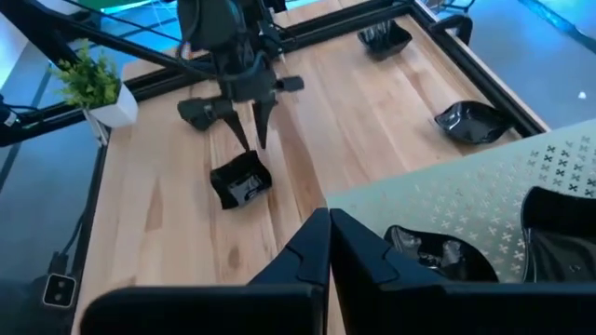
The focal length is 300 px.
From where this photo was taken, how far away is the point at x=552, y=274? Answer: 20.1 cm
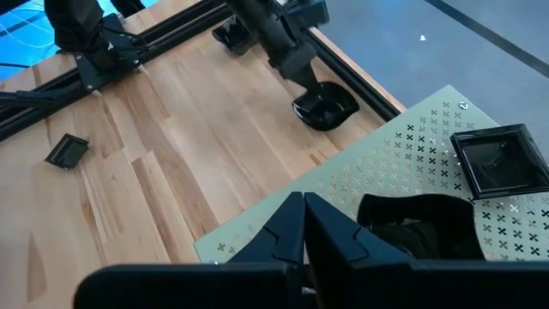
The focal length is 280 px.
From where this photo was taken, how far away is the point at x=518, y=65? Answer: 148.4 cm
